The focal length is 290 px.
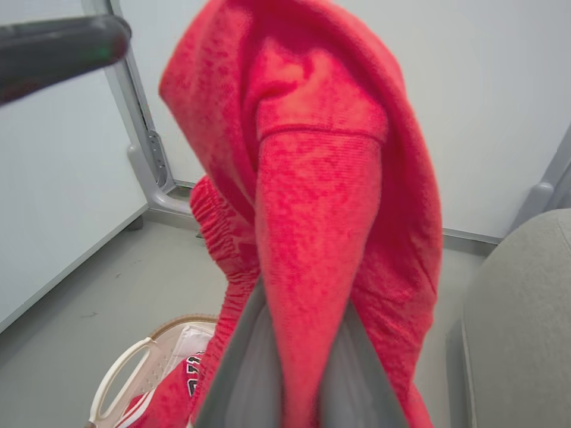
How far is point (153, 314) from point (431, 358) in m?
0.568

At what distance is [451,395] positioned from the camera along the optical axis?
0.480 m

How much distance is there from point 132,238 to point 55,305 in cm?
24.3

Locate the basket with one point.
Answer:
[117,368]

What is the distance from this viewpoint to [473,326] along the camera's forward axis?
1.374 feet

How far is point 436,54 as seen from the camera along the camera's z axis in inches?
20.01

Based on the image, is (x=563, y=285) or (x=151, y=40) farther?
(x=151, y=40)

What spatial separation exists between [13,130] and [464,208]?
906mm

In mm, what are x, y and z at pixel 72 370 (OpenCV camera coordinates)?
(-400, 294, 540)

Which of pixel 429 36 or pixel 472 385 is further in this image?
pixel 429 36

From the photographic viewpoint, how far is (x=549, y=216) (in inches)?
14.28

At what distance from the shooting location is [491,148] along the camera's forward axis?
567 mm

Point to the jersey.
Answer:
(171,392)

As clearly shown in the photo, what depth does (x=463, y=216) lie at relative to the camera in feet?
2.198

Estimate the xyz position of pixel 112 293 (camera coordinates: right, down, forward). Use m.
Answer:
(-0.404, 0.186, 0.682)

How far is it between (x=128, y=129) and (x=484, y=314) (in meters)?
0.807

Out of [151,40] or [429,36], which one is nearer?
[429,36]

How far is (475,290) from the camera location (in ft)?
1.452

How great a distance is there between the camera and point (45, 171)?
21.76 inches
